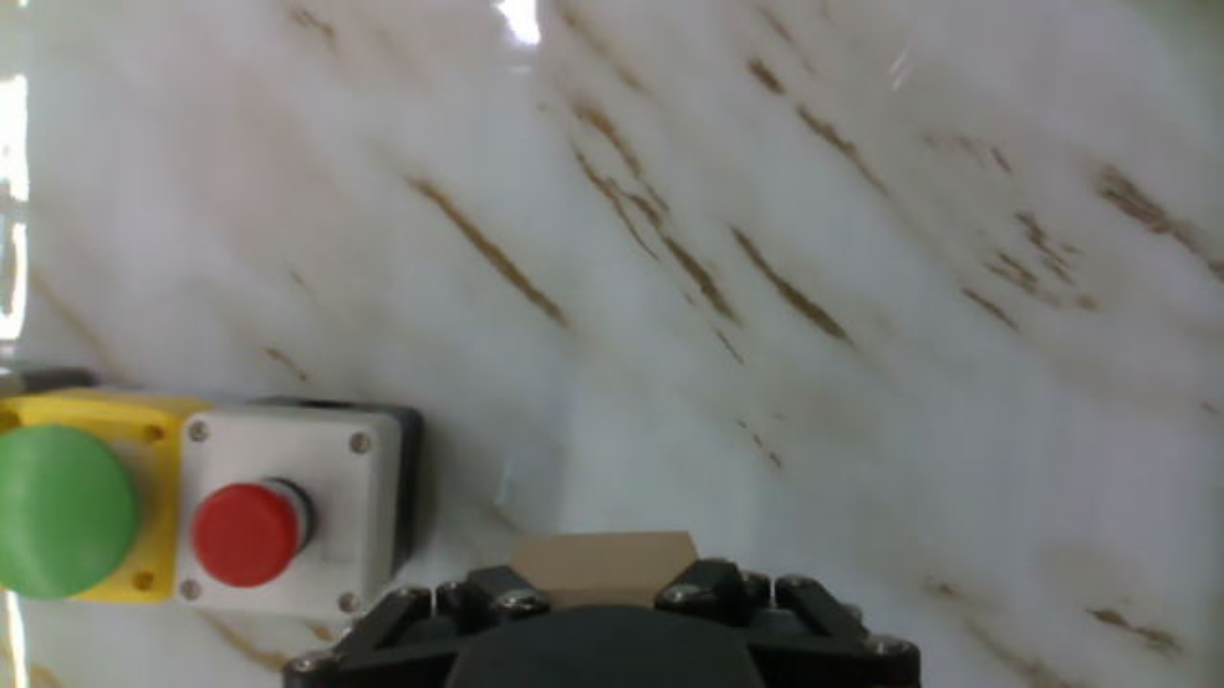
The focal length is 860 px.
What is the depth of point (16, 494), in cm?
29.0
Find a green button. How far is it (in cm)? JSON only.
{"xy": [69, 516], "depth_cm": 29.0}
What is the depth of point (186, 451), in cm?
31.2
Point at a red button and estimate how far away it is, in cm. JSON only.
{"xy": [243, 524], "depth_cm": 28.3}
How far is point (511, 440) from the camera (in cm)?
38.0
